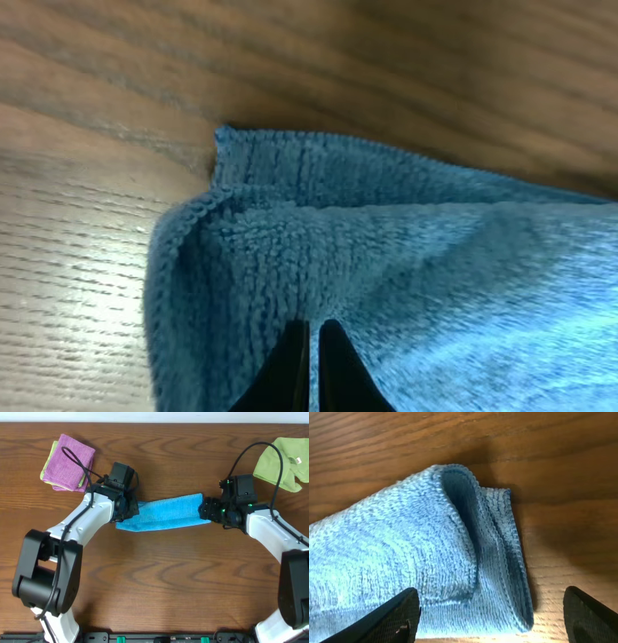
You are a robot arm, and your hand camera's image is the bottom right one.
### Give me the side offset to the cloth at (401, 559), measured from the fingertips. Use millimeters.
Probably 62 millimeters to the left.

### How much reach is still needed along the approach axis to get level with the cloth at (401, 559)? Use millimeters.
It's 53 millimeters.

